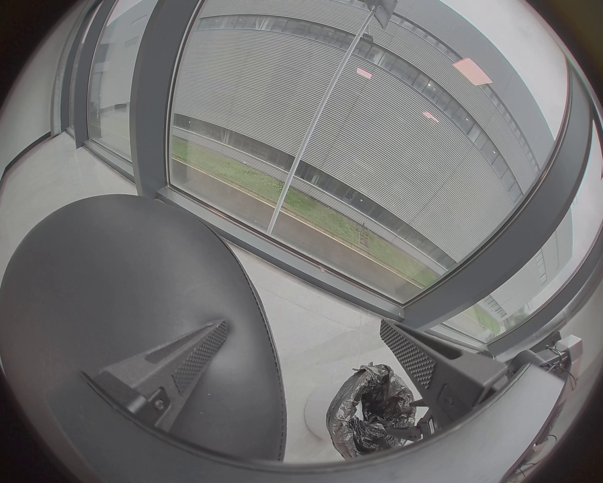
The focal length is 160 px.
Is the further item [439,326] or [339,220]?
[439,326]

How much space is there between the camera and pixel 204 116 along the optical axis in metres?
0.428

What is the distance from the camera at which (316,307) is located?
2.020ft

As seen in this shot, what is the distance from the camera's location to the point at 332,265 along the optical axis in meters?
0.700

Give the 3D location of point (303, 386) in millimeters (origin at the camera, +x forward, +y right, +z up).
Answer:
(405, 4, -447)

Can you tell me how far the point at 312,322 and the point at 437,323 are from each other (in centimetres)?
55.7

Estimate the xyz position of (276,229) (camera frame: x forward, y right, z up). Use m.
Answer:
(0.650, -0.103, 0.055)

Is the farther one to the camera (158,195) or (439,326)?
(439,326)

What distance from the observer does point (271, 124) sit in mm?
419

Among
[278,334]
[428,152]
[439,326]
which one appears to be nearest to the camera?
[428,152]

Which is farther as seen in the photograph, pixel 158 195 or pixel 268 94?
pixel 158 195

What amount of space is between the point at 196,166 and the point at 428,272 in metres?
1.073

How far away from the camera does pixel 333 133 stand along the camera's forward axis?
40.2cm

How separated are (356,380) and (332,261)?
463 millimetres

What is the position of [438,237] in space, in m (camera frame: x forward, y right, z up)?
(0.494, 0.504, 0.019)

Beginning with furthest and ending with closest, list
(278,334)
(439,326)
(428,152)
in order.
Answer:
(439,326), (278,334), (428,152)

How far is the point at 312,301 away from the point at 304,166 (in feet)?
1.629

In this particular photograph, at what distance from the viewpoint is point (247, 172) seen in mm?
530

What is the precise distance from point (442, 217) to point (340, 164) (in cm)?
39.5

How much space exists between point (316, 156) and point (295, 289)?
0.483 m

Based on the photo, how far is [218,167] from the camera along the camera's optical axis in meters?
0.537

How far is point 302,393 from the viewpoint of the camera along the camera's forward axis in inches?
15.31

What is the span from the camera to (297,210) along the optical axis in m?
0.579
